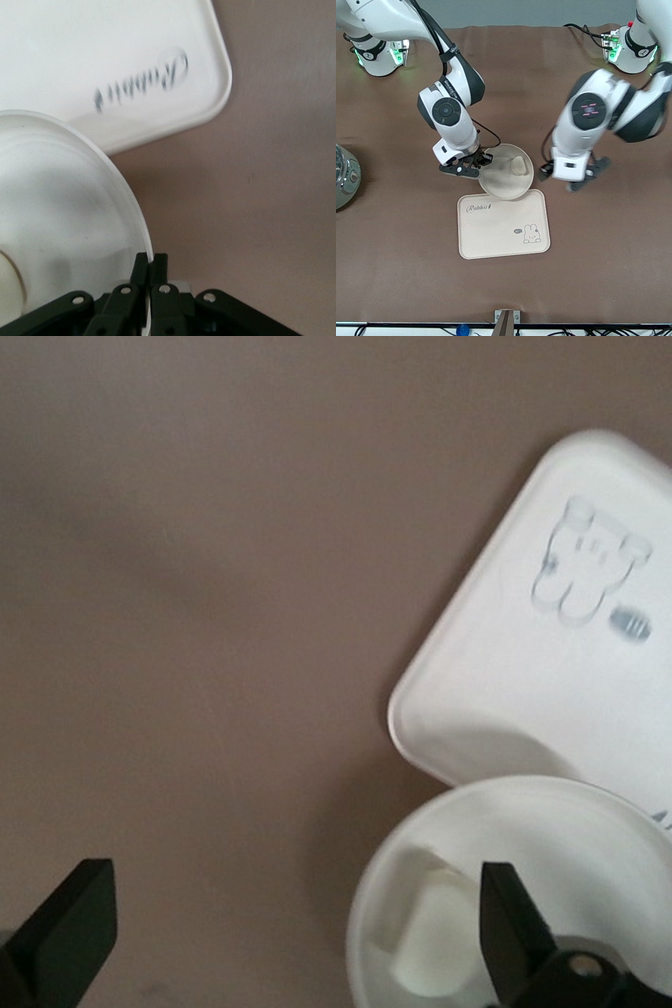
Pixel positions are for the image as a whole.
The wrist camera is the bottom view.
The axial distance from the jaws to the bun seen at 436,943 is 0.197 metres.
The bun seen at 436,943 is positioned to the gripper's right.
